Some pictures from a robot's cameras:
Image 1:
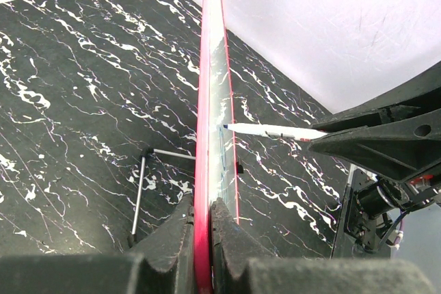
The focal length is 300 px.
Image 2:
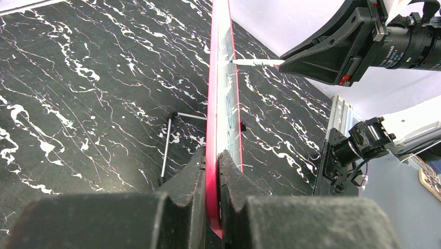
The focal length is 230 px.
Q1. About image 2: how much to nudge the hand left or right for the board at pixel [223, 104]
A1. Should be 0.7 centimetres right.

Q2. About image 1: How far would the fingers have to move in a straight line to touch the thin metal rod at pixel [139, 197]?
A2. The gap is 27.4 centimetres.

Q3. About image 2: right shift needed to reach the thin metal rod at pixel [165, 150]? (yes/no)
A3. No.

